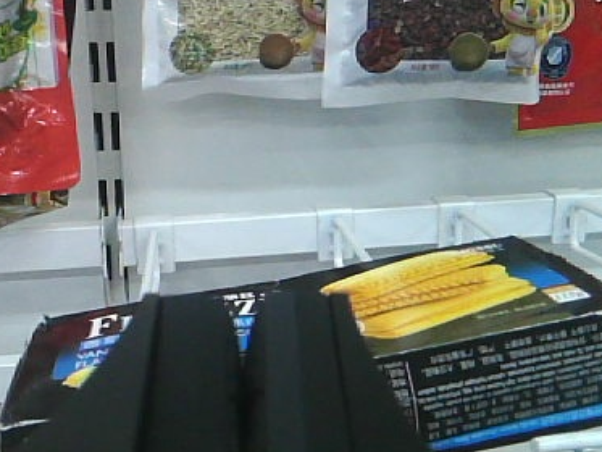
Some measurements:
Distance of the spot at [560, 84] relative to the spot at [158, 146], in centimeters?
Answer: about 27.9 cm
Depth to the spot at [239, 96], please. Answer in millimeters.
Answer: about 555 mm
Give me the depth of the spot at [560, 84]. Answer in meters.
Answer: about 0.547 m
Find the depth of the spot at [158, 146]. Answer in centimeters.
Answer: about 55.7 cm
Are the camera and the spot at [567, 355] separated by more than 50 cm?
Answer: no
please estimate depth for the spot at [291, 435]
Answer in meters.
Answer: about 0.083 m
